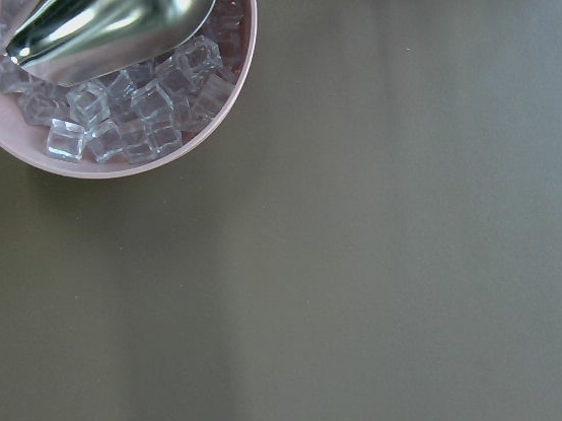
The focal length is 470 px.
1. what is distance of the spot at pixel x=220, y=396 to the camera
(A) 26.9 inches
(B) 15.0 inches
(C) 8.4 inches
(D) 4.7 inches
B
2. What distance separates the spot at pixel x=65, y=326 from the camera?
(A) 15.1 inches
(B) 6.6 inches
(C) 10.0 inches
A
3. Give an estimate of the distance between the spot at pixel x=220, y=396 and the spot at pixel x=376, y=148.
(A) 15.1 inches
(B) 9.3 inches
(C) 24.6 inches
B
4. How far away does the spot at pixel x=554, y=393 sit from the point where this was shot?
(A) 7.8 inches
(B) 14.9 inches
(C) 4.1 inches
B
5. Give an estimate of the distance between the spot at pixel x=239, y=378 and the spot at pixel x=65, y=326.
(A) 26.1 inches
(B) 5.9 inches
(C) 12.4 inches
B
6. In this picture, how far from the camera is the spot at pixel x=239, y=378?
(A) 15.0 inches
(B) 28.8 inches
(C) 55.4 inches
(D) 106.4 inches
A
